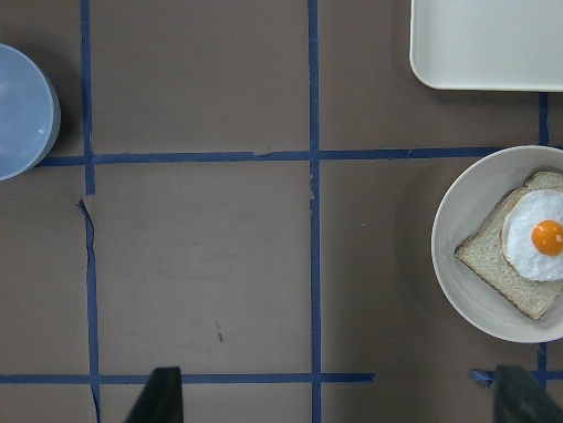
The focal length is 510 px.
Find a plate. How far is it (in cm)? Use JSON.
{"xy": [503, 171], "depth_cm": 52.7}
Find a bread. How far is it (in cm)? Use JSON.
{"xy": [530, 296], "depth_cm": 51.9}
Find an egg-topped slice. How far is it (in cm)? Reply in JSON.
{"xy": [548, 233], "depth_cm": 50.7}
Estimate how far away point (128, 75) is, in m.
0.541
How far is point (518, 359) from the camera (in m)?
0.544
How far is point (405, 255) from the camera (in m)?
0.543
